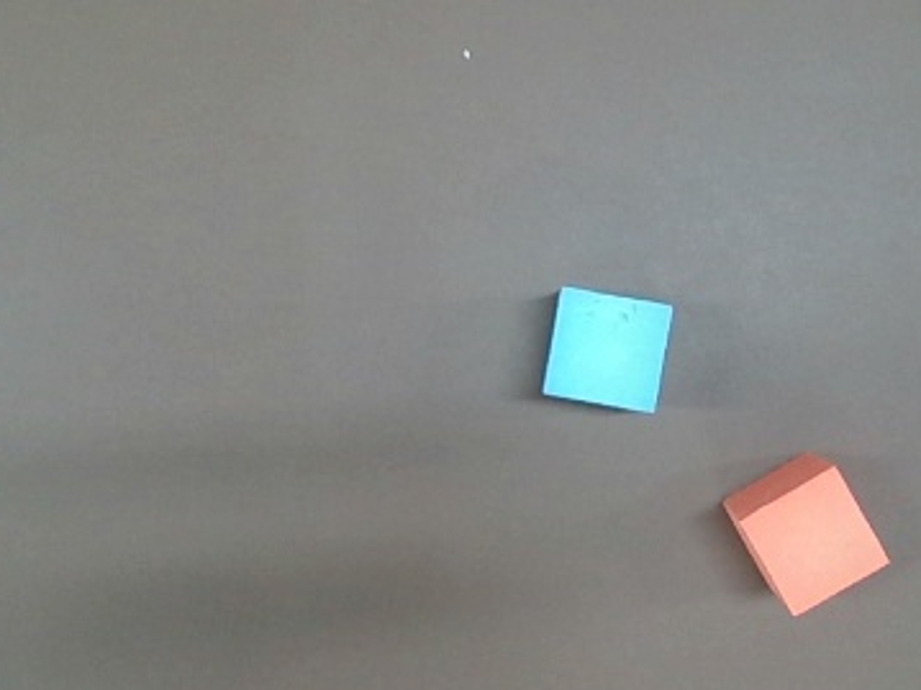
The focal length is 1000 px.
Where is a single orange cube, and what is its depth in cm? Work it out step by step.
Position in the image: (809, 534)
Edge pixels: (772, 472), (839, 590)
Span in the image = √((839 - 772)² + (590 - 472)²) = 136 px
Physical span ≈ 7.5 cm
Distance = focal length × physical span / span in the image = 1000 × 7.5 / 136 = 55.1 cm
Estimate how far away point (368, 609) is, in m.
0.60
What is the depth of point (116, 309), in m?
0.59
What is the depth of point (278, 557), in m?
0.60
